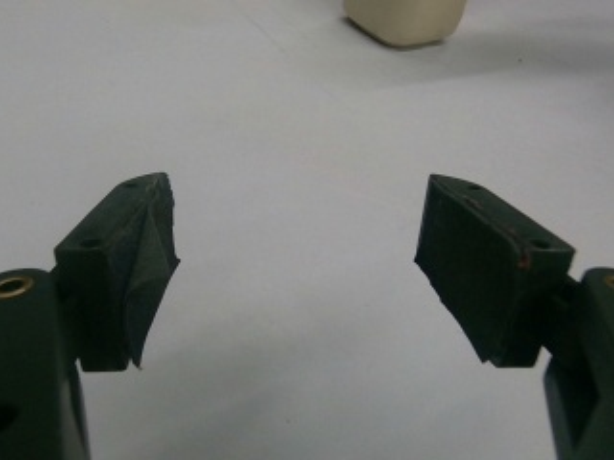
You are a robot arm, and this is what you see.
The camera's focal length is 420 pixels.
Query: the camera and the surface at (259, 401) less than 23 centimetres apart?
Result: Yes.
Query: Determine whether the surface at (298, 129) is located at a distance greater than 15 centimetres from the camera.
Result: Yes.
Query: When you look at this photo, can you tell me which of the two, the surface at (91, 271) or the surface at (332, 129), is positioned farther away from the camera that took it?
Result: The surface at (332, 129).
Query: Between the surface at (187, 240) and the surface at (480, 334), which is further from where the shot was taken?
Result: The surface at (187, 240).
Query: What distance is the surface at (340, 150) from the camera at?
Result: 23.5 centimetres.
